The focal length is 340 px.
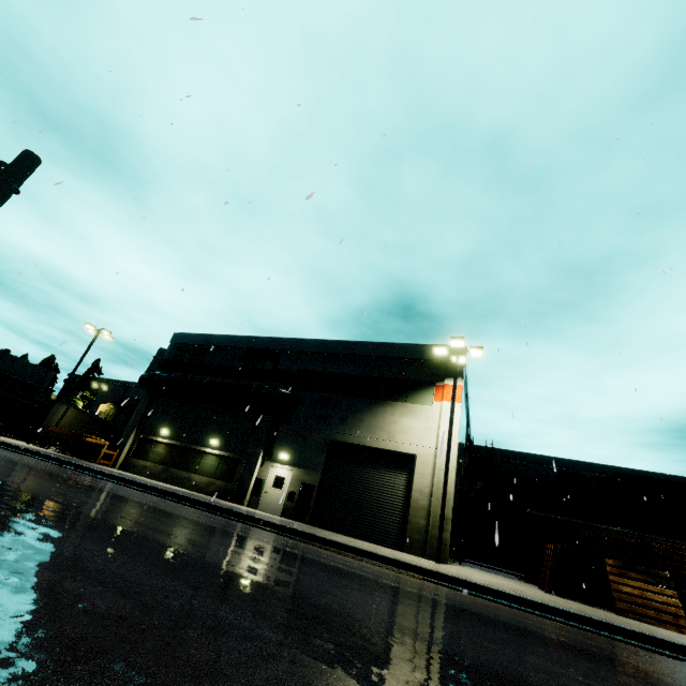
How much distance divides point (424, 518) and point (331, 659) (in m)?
15.2

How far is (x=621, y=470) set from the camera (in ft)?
106

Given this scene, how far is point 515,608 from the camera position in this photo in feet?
28.5

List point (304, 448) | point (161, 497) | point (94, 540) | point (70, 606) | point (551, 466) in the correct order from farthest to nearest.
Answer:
point (551, 466) > point (304, 448) > point (161, 497) > point (94, 540) > point (70, 606)

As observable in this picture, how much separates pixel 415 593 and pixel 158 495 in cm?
1111

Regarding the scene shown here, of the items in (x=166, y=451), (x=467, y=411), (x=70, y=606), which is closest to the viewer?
(x=70, y=606)

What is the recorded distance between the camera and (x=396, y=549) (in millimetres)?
16312

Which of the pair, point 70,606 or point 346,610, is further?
point 346,610

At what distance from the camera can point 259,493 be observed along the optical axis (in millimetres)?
19469

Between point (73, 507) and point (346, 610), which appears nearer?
point (346, 610)

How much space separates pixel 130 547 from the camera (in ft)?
15.3

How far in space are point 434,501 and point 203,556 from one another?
13.5 m

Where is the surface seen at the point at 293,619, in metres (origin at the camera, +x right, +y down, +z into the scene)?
(-0.51, 2.83, 3.52)

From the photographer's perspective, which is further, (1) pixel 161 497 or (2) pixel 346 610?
(1) pixel 161 497

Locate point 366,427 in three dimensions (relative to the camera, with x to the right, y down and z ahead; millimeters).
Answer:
(1310, 4784, 19500)

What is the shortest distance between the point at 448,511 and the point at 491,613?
934cm

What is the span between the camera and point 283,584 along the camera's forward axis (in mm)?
4852

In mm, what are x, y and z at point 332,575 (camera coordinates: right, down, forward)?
(-198, 4506, 6660)

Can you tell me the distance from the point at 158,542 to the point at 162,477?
19807 mm

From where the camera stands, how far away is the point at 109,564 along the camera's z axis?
3.71 metres

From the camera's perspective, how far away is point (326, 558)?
8703 millimetres

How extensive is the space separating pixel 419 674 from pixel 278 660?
133 cm

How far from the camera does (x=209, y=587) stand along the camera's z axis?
381 centimetres
